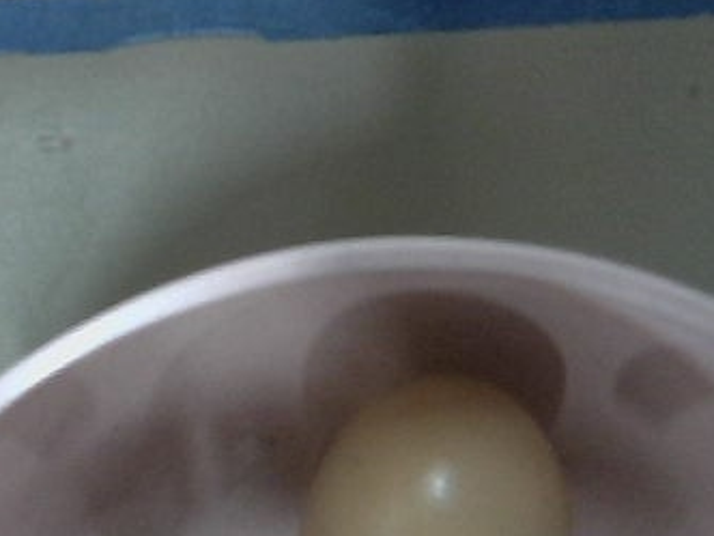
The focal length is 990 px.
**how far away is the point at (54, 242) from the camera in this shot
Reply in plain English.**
It's roughly 6.6 inches from the lens.

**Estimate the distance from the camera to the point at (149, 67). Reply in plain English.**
6.5 inches from the camera.

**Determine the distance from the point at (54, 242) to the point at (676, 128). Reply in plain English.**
About 4.3 inches apart.

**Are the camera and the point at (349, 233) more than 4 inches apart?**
yep

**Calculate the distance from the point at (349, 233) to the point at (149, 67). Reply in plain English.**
Best guess: 1.7 inches.

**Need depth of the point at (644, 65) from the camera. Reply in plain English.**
The camera is 6.8 inches from the point at (644, 65).

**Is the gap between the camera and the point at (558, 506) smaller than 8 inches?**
yep

